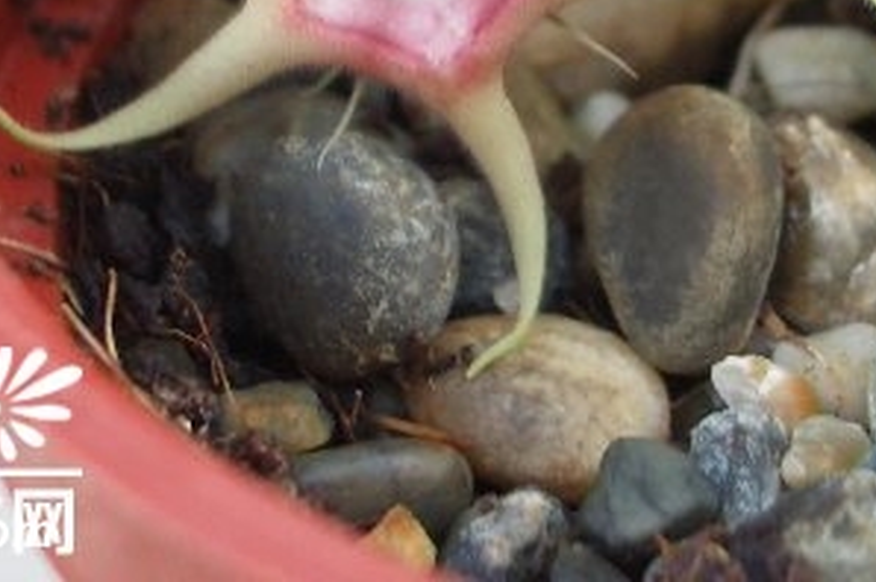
(1) What's the range from the camera to the brown pebble seen at x=536, y=401 (metres)?
Solution: 0.19m
